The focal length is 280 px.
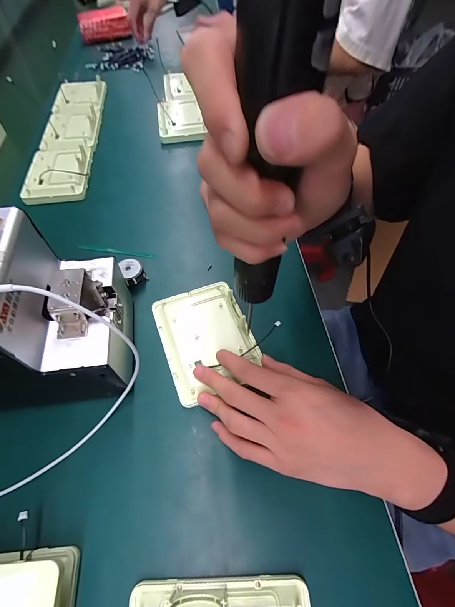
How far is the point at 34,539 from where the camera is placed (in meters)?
0.213

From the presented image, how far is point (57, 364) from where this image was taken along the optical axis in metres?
0.224

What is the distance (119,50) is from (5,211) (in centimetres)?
81.3

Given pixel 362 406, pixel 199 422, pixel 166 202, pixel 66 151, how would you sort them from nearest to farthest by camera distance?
pixel 362 406 → pixel 199 422 → pixel 166 202 → pixel 66 151

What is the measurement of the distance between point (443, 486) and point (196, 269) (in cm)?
33.3

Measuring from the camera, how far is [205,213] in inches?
17.43

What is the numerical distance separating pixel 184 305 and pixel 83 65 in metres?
0.792

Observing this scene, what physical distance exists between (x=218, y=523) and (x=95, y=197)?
1.612 ft

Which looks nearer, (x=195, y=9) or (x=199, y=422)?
(x=199, y=422)

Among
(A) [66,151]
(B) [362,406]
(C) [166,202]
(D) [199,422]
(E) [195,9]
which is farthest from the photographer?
(E) [195,9]

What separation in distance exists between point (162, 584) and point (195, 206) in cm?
45.3

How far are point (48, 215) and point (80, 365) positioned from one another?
33.8cm

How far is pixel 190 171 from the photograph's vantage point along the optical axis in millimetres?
517

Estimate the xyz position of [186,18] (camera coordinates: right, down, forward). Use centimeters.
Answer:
(-11.5, -76.0, 83.6)

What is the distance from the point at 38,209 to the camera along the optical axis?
45.7 cm

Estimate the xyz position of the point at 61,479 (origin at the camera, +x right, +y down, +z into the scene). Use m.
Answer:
(-0.155, 0.165, 0.241)

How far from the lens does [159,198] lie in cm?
47.8

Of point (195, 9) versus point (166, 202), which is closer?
point (166, 202)

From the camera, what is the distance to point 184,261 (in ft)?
1.301

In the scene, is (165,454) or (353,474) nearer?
(353,474)

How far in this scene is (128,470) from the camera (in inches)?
9.81

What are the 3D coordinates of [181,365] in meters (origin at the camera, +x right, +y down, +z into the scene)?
(-0.051, 0.070, 0.296)

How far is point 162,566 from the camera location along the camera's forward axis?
0.210m
